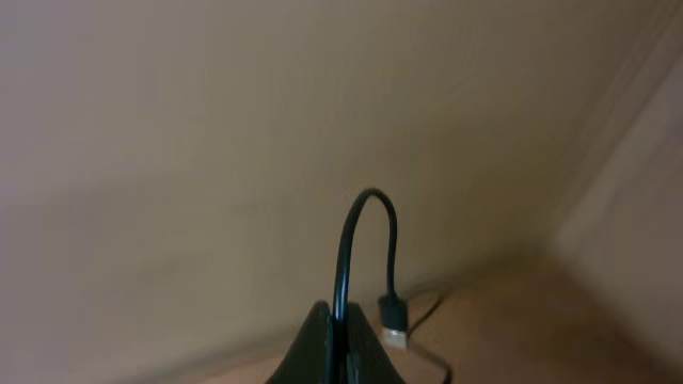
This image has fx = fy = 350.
Query: Along the optical axis, what's the offset from point (107,282) to point (458,245) in mm? Just the number.
Result: 155
Query: Guess how far point (502,35) is from the lens. (Unit: mm) Just the number.
Result: 221
Query: Between point (18,86) and point (578,105), which is further from where the shot was taken?
Result: point (578,105)
Query: Next, the distance between point (18,86) and point (628,85). (Unit: mm) Just the number.
Result: 422
